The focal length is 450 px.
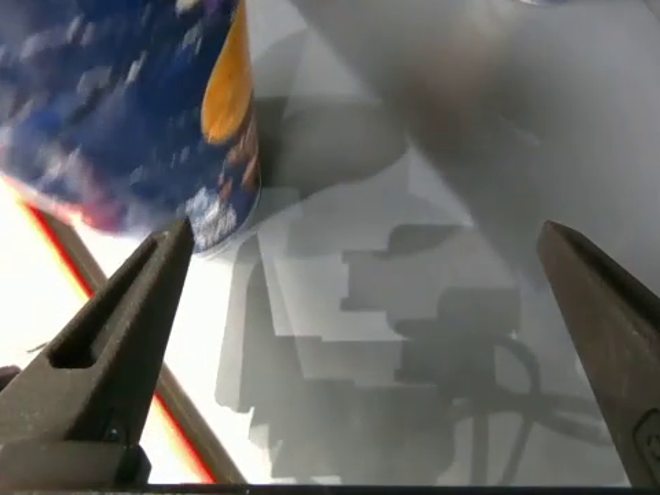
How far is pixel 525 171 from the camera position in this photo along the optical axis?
0.759 feet

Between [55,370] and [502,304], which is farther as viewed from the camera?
[502,304]

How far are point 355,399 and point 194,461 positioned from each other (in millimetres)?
68

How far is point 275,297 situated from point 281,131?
0.260 feet

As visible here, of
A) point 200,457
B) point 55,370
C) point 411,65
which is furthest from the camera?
point 411,65

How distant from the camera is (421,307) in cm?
20.4

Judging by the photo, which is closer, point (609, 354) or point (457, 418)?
point (609, 354)

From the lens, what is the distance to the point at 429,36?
23.8cm

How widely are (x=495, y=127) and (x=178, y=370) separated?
0.638ft

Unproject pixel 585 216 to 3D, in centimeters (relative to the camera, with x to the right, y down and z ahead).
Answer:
(13.2, -1.6, 22.9)

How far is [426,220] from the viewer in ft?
0.706

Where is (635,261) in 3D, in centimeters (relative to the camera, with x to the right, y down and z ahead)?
(15.7, 0.7, 22.8)

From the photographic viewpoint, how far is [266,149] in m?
0.211

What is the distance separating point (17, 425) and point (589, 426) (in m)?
0.219

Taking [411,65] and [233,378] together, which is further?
[411,65]

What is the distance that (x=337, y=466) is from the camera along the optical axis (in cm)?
18.0

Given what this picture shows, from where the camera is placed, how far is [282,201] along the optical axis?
206 millimetres

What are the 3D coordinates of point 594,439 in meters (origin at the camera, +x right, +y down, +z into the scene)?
(0.119, 0.087, 0.200)

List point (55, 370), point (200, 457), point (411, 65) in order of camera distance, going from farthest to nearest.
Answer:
1. point (411, 65)
2. point (200, 457)
3. point (55, 370)

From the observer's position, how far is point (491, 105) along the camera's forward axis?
0.781 ft

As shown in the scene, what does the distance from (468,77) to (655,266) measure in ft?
0.453

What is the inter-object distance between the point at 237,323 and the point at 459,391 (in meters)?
0.101

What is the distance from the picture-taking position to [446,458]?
7.40 inches
